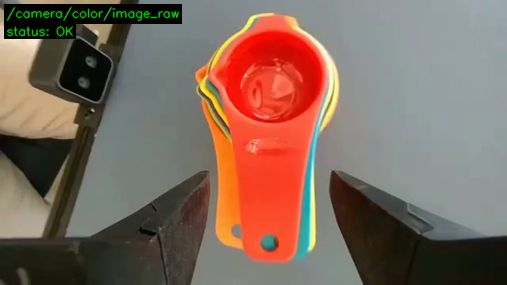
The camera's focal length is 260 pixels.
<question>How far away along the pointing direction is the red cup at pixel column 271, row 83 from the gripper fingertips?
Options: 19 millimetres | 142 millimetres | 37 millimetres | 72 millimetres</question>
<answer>72 millimetres</answer>
